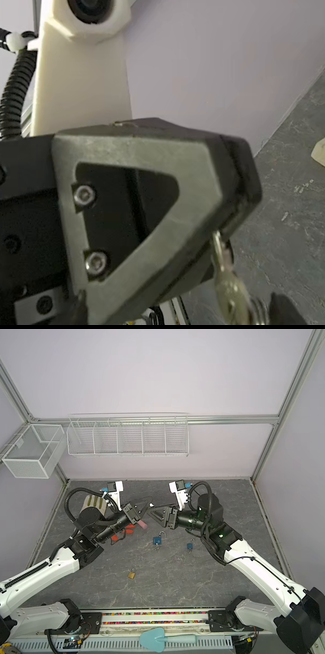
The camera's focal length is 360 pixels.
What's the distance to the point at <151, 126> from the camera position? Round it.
Approximately 13 centimeters.
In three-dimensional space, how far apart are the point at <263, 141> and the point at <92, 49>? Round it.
Looks like 69 centimeters.
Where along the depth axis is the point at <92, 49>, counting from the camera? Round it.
The point at <92, 49> sits about 16 centimeters away.
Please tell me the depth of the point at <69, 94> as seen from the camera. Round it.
Depth: 16 centimeters.
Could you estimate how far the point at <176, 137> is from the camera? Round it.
I'd estimate 9 centimeters.
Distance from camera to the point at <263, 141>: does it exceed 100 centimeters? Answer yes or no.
no
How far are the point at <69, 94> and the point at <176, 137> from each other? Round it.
That's roughly 8 centimeters.
